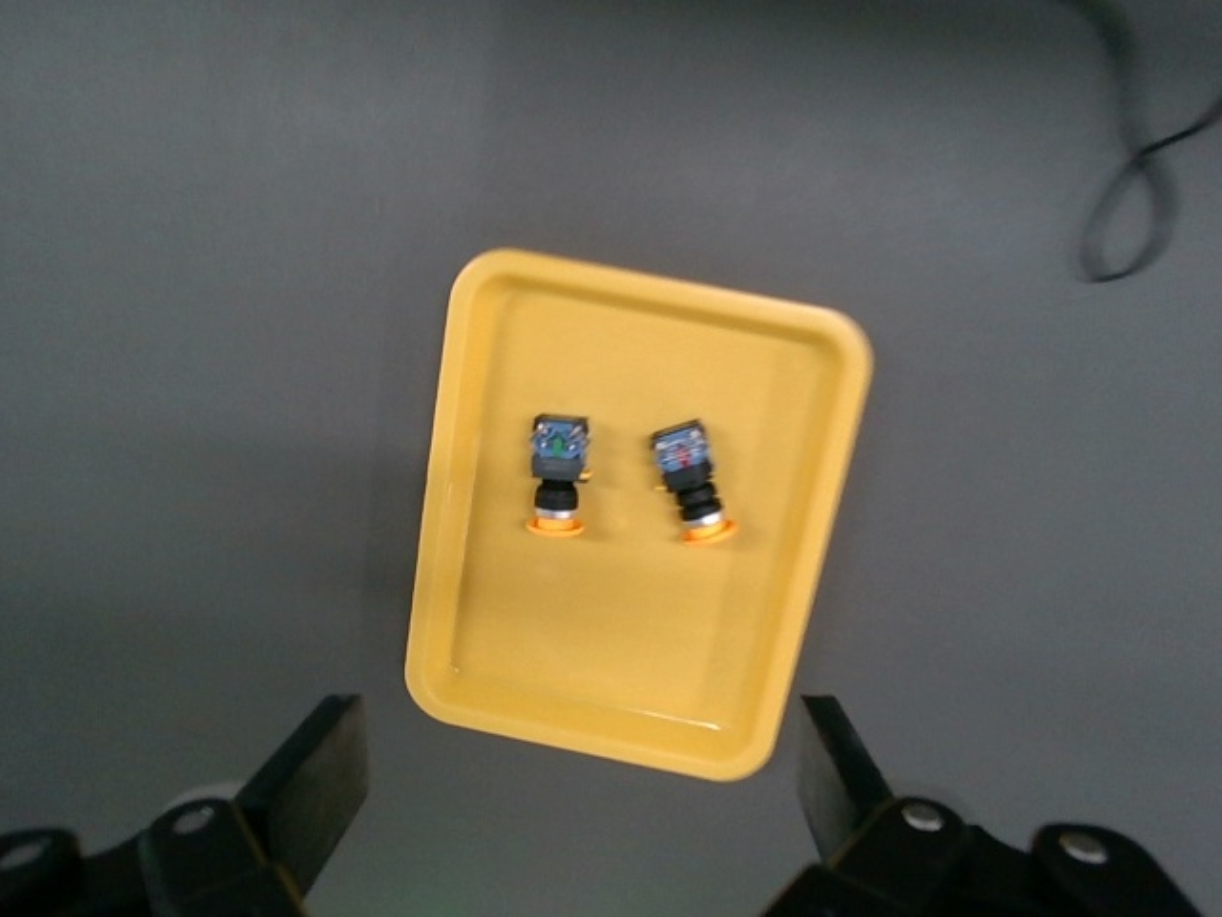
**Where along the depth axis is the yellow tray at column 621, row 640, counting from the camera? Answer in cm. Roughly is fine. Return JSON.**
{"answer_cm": 54}

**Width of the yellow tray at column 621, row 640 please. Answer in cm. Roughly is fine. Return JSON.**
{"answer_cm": 27}

